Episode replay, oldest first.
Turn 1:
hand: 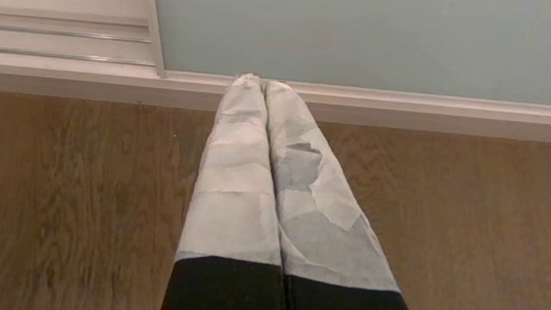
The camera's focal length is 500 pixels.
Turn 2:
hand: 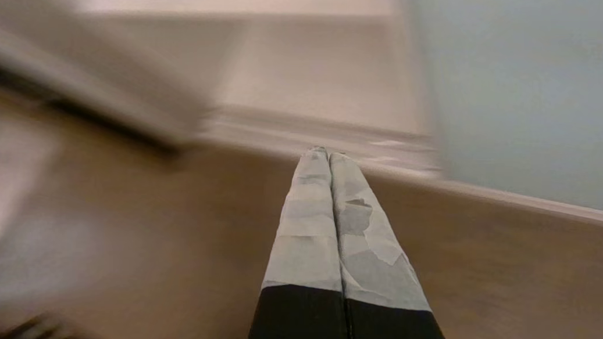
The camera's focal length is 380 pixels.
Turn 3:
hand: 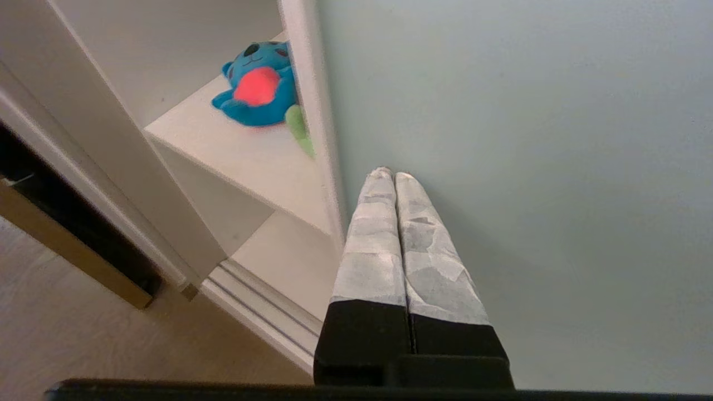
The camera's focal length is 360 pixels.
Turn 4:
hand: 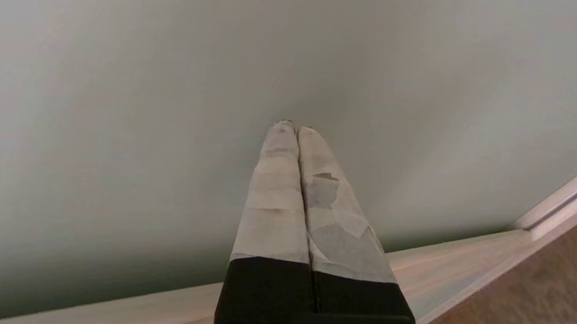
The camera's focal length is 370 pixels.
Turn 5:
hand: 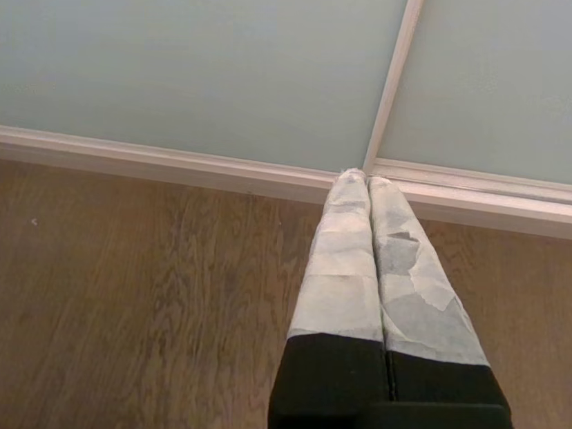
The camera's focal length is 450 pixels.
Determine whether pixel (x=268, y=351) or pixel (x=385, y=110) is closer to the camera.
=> Pixel (x=385, y=110) is closer to the camera.
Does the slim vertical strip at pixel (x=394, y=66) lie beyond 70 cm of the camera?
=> No.
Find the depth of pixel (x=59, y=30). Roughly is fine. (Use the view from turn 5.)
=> About 55 cm from the camera.
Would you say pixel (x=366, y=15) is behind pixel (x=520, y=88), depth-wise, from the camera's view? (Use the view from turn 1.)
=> No.
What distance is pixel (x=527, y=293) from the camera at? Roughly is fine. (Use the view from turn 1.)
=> Estimated at 78 cm.
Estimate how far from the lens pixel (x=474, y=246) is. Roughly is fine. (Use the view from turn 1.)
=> Roughly 80 cm.
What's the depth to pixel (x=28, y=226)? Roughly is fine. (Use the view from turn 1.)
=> Depth: 70 cm.
